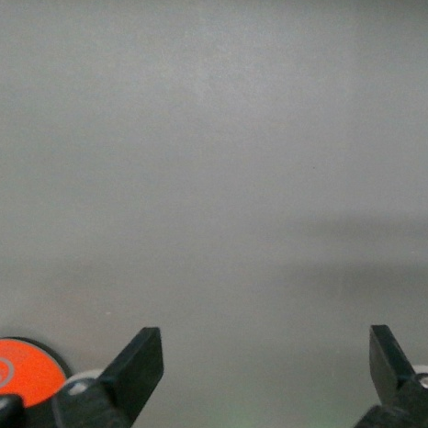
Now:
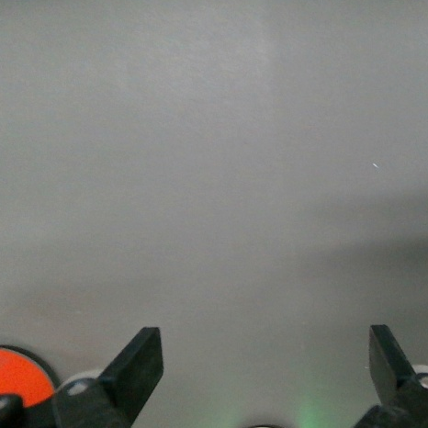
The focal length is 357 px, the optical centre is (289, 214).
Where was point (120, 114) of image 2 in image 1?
[193, 120]
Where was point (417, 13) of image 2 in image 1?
out of view
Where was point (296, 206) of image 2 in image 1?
[351, 234]
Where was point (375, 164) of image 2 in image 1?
out of view
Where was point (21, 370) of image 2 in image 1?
[40, 366]
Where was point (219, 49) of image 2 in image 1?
[304, 72]
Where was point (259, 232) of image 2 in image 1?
[310, 255]
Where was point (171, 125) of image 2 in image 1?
[242, 138]
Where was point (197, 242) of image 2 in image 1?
[245, 256]
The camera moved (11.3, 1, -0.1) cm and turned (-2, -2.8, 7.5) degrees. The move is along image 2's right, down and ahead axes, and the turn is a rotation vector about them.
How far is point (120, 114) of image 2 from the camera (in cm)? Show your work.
In image 1: (193, 120)
Lens distortion: small
With the camera's turn undone = (193, 120) rotated by (2, 2.8, -7.5) degrees = (198, 120)
Parallax in x = 198 - 120 = 78 px
Pixels from centre = 198 - 289 = -91 px
Depth = (focal length * move right - pixels from centre * move ahead) / parallax = (357 * 11.3 - (-91) * (-0.1)) / 78 = (4034.1 - 9.1) / 78 = 4025 / 78 = 51.6 cm
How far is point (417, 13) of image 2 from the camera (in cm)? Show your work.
In image 1: out of view, so can't triangulate
Estimated depth ~ 46.1 cm
